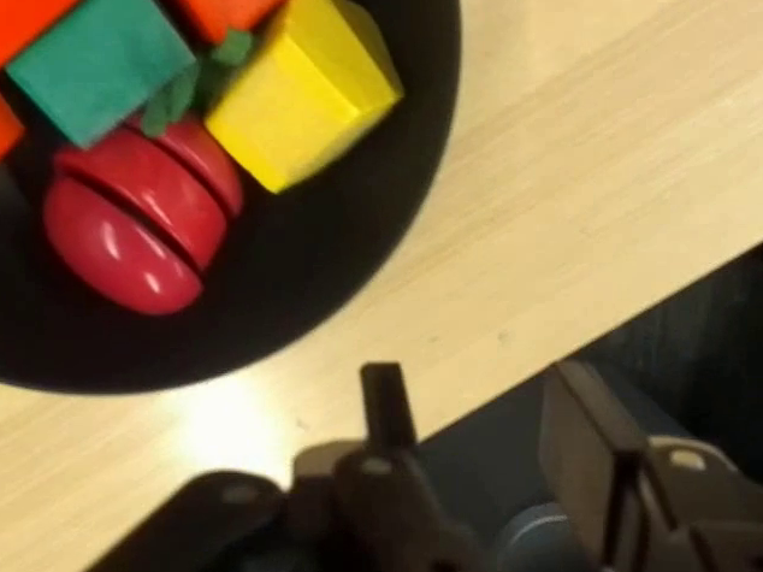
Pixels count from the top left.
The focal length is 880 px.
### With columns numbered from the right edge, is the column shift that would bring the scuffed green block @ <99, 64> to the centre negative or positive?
negative

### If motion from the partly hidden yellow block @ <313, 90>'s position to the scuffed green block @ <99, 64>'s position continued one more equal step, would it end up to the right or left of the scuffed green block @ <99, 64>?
left

